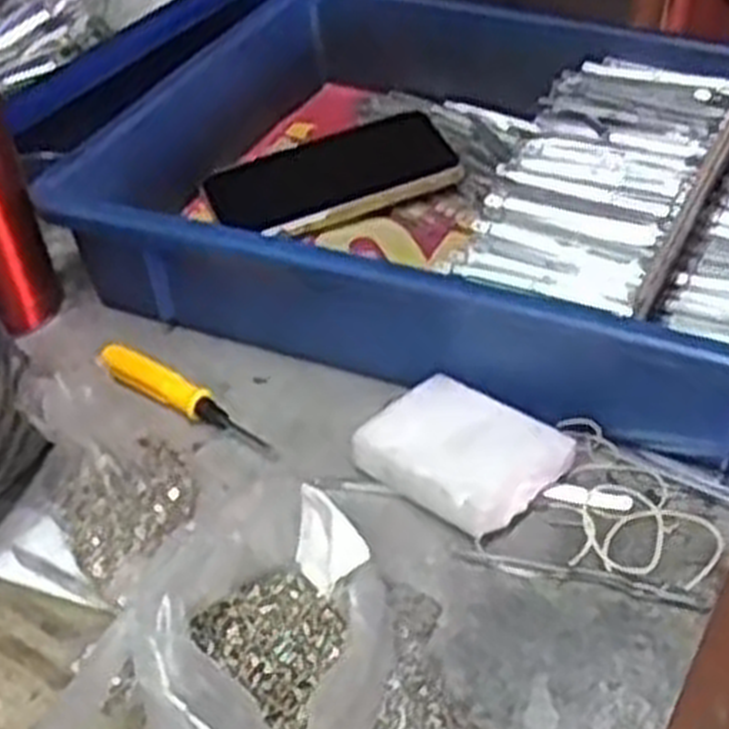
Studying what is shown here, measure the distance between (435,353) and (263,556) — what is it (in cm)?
13.3

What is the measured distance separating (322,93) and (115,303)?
23.5 cm

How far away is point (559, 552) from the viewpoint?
47.8 cm

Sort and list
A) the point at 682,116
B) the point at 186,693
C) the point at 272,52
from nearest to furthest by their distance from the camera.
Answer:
the point at 186,693 < the point at 682,116 < the point at 272,52

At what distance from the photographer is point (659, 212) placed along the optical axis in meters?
0.566

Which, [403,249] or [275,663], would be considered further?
[403,249]

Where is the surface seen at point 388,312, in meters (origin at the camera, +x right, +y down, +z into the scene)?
(0.011, -0.024, 0.528)

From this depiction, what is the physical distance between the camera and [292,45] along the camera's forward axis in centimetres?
75.1

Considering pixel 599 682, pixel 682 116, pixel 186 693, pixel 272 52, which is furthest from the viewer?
pixel 272 52

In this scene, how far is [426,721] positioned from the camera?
402 mm

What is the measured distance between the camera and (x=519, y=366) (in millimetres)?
512

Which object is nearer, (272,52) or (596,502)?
(596,502)

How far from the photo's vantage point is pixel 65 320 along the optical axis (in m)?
0.628

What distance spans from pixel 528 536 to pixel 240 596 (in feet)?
0.409

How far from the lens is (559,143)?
620mm

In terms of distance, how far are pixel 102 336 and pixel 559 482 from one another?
0.259 meters

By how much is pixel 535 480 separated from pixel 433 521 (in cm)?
4.8

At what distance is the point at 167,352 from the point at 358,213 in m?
0.147

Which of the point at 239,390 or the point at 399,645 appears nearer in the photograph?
the point at 399,645

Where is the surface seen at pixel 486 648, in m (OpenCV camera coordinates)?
(0.049, 0.113, 0.443)

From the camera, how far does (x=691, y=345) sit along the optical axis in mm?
456

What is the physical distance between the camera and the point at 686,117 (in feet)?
2.066

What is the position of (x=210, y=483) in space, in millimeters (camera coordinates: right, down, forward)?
(-71, 55, 529)
